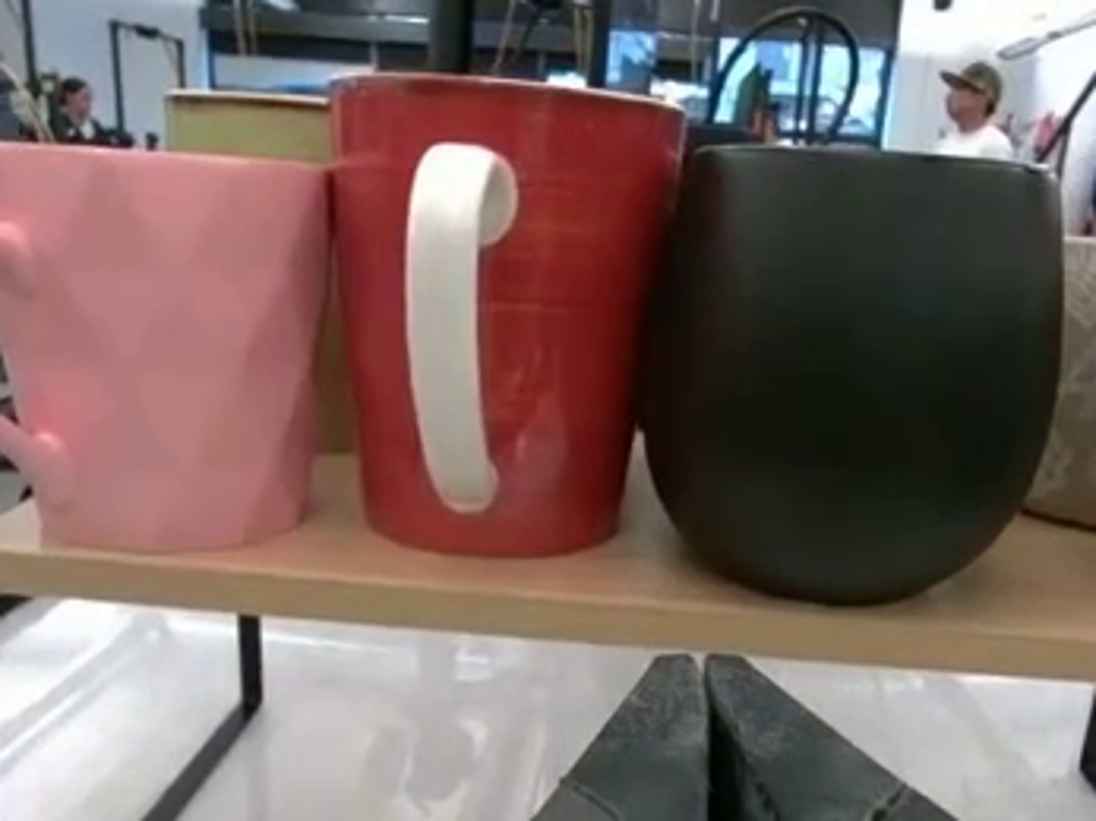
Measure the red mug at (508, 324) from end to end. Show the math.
Real size: about 12.1 cm
Edges: (508, 83), (508, 554)
Apparent size = 554 - 83 = 471 px
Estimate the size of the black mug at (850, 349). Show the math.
Real size: about 11.0 cm
Edges: (831, 602), (866, 149)
Apparent size = sqrt((866 - 831)^2 + (602 - 149)^2) = 454 px
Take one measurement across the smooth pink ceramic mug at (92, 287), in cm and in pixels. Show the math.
Real size: about 10.3 cm
Edges: (74, 542), (103, 149)
Apparent size = sqrt((103 - 74)^2 + (542 - 149)^2) = 394 px
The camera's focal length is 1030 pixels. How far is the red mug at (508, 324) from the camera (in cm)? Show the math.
Distance = focal length * real size / apparent size = 1030 * 12.1 / 471 = 26.5 cm
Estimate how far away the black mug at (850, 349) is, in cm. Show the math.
Distance = focal length * real size / apparent size = 1030 * 11.0 / 454 = 25.0 cm
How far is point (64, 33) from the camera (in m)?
4.482
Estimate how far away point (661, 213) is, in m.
0.277
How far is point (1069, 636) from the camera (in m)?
0.265
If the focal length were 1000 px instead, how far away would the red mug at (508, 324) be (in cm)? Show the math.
Distance = focal length * real size / apparent size = 1000 * 12.1 / 471 = 25.7 cm
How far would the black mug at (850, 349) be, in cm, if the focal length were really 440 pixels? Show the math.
Distance = focal length * real size / apparent size = 440 * 11.0 / 454 = 10.7 cm
